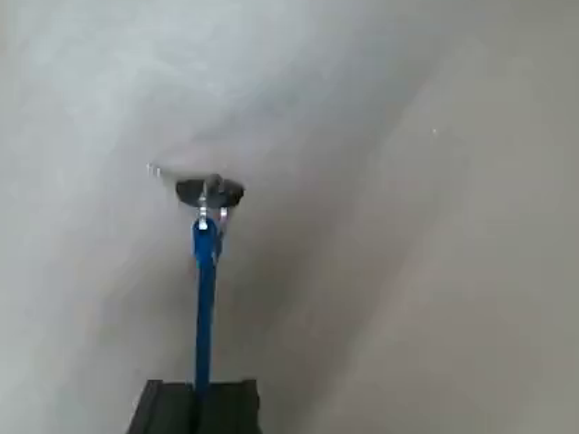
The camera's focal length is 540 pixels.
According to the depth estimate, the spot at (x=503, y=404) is 30.8cm from the camera.
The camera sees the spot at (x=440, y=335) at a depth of 29.6cm.
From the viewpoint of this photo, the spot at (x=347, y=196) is 27.6cm away.
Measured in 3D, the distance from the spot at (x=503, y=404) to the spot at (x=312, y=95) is 20.1cm.
